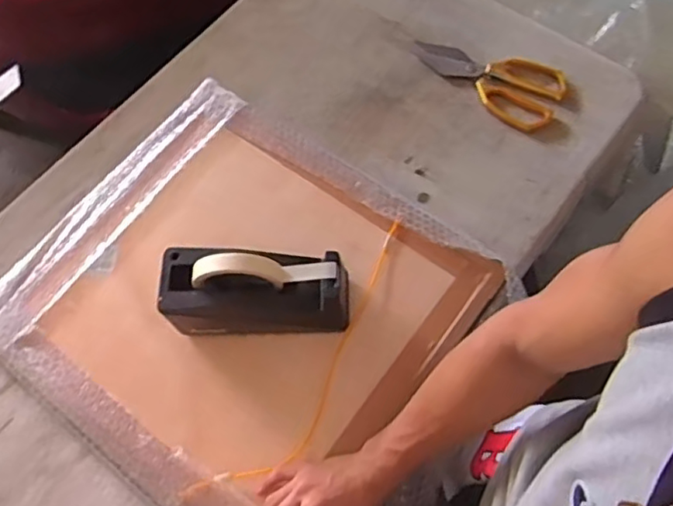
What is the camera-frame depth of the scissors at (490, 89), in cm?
87.0
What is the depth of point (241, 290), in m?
0.643
